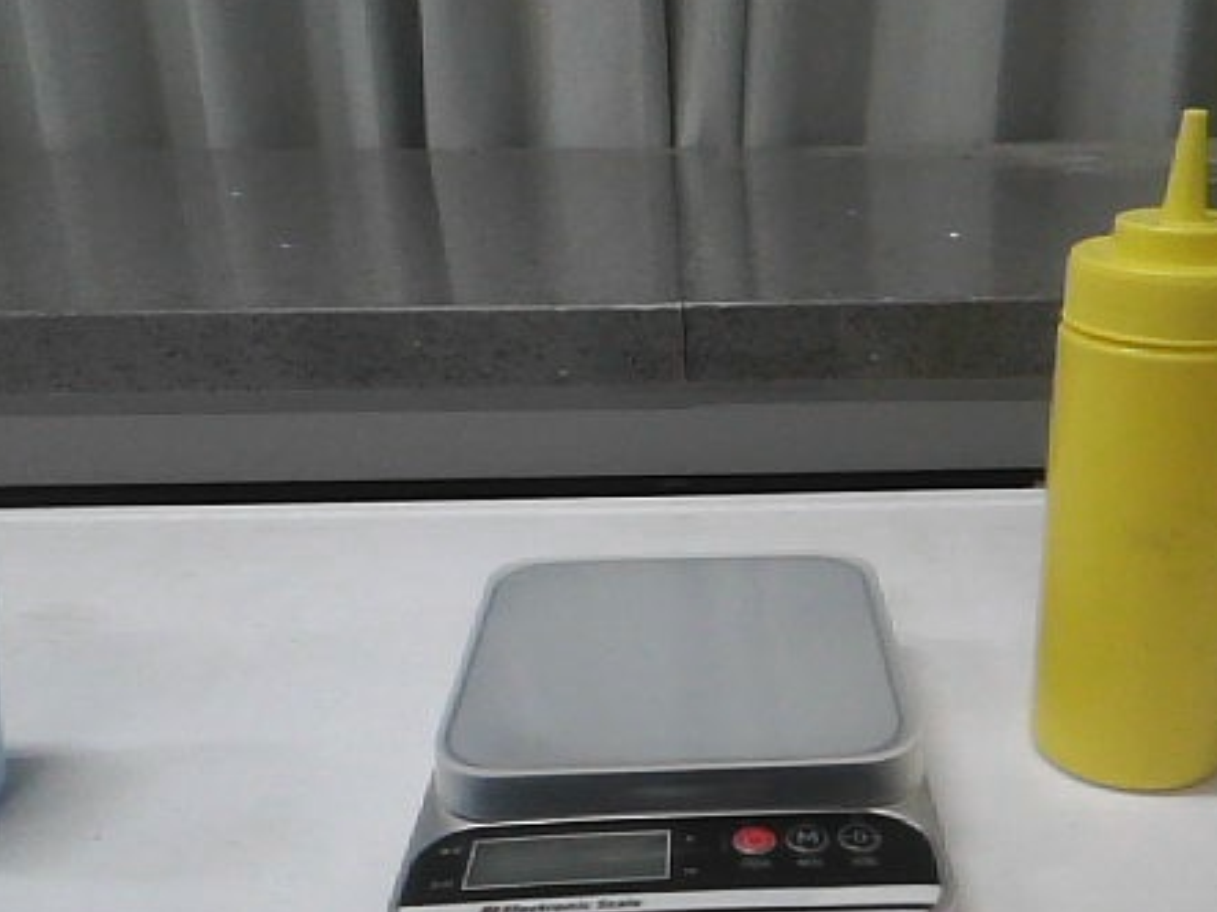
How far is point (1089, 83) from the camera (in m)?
1.255
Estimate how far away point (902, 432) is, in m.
0.672
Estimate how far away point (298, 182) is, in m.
1.264
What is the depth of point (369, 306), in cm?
62.5
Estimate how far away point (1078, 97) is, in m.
1.268
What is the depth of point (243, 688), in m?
0.490
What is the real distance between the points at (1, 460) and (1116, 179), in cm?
98.0
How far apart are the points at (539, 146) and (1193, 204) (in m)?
0.983
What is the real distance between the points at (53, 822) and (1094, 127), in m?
1.106
